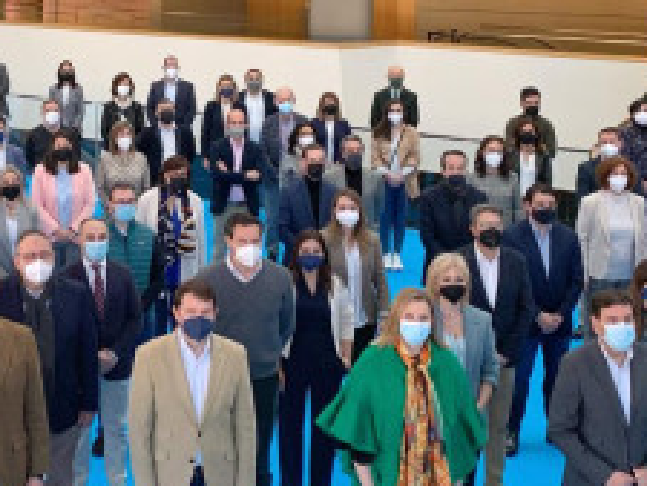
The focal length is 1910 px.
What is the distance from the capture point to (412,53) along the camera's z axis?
84.7ft

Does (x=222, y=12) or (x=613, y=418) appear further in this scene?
(x=222, y=12)

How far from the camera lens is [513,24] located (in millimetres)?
30788

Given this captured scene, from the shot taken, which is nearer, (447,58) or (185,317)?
(185,317)

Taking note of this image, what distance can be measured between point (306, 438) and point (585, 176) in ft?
21.3

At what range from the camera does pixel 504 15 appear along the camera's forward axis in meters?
31.0

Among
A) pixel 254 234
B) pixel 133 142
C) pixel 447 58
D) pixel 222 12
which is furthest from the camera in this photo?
pixel 222 12

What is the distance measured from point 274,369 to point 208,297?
182 centimetres

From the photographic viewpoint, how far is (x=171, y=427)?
27.2ft

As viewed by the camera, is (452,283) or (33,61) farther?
(33,61)

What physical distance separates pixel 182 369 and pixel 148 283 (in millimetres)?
3702

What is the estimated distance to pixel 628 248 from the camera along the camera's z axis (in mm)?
12998

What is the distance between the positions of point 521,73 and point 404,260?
6.06m

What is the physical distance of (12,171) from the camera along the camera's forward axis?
42.2 feet

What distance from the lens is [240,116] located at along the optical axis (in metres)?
16.7

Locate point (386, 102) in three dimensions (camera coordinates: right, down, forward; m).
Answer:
(0.63, -1.43, 19.66)

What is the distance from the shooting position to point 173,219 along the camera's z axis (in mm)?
12998

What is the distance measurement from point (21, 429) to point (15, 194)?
15.8 feet

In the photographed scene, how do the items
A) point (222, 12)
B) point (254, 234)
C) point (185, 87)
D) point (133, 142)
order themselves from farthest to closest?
1. point (222, 12)
2. point (185, 87)
3. point (133, 142)
4. point (254, 234)

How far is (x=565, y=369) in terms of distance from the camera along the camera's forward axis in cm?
864

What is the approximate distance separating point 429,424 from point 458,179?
208 inches

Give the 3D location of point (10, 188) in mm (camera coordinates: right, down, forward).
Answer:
(-2109, -371, 12771)

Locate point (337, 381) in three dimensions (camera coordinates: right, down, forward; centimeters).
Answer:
(8, 77, 1080)
